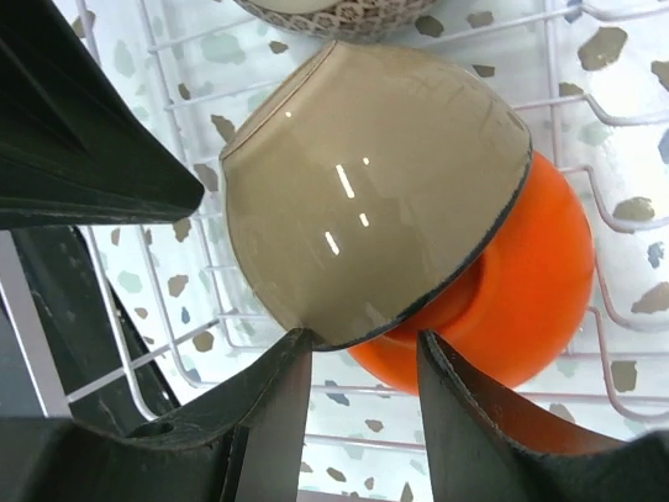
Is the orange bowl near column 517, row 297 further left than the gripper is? no
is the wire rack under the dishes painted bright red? No, the wire rack is white.
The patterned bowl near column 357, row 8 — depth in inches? 6.6
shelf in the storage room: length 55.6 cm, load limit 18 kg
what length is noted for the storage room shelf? The storage room shelf is noted as 55.6 cm long.
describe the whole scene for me A white wire rack sits on a pale speckled surface and holds a glossy beige bowl tipped over against an orange dish. Part of a patterned dish shows at the top edge, and a dark, pointed object comes in from the upper left. Two black gripper fingers reach in from the bottom.
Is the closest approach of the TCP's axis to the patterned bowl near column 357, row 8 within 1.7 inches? no
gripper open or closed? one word Open
